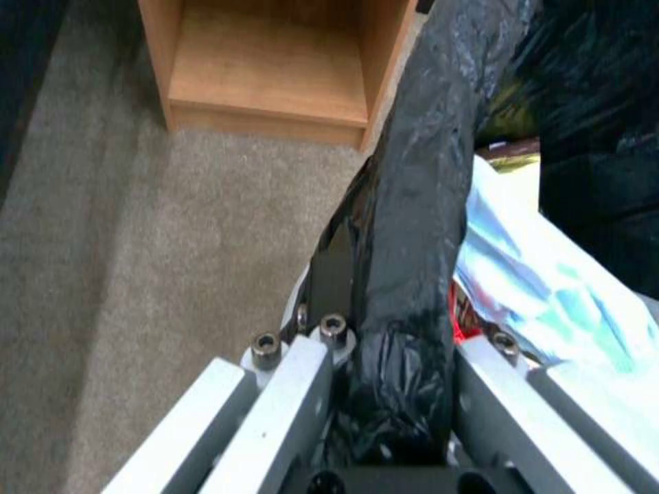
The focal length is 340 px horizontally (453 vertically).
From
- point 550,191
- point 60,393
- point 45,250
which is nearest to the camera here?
point 550,191

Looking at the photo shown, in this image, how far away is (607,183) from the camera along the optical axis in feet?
0.68

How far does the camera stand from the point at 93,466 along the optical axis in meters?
0.44

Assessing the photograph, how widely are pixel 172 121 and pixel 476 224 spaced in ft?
1.97

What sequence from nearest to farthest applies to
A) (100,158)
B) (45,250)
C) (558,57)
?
(558,57) < (45,250) < (100,158)

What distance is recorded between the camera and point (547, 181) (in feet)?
0.73

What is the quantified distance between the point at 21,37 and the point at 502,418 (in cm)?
81.0

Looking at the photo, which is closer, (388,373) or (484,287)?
(388,373)

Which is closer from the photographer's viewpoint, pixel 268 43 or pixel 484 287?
pixel 484 287

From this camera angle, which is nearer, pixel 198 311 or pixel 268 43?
pixel 198 311

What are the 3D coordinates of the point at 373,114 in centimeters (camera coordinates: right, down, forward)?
(8.8, -19.0, 64.0)

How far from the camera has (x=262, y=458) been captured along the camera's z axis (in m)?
0.06

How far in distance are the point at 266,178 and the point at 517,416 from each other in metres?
0.61

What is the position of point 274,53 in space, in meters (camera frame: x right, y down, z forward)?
(-0.106, -0.290, 0.667)

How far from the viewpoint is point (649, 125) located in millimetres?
179

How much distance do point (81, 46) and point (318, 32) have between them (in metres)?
0.47

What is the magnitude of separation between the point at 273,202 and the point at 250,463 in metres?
0.59

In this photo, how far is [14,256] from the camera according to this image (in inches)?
19.89

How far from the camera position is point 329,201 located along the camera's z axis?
658 mm

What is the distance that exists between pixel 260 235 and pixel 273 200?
63mm

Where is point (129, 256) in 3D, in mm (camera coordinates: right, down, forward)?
(-323, 13, 542)

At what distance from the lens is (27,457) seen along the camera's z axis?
16.89 inches

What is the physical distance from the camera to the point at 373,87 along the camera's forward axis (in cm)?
63.1
